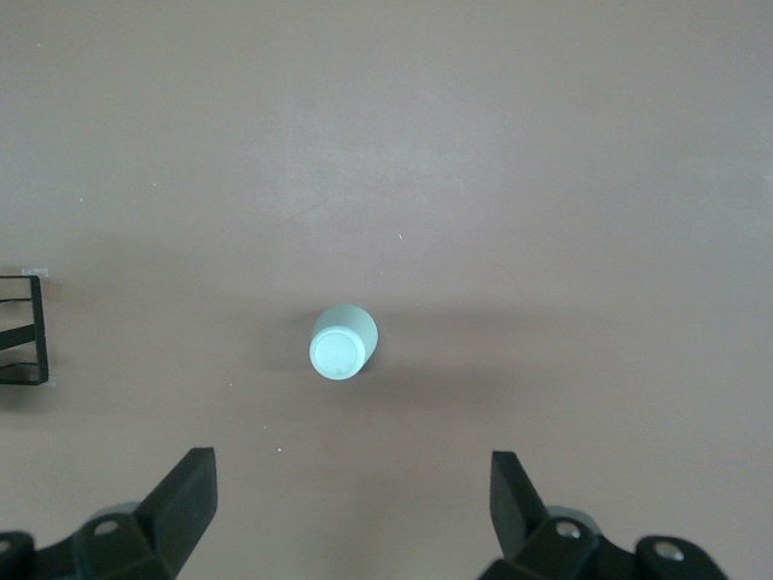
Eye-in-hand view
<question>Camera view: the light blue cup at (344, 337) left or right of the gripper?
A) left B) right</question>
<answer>A</answer>
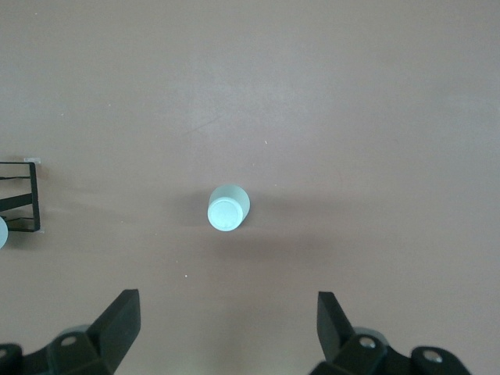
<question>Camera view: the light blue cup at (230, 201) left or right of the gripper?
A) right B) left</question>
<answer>B</answer>
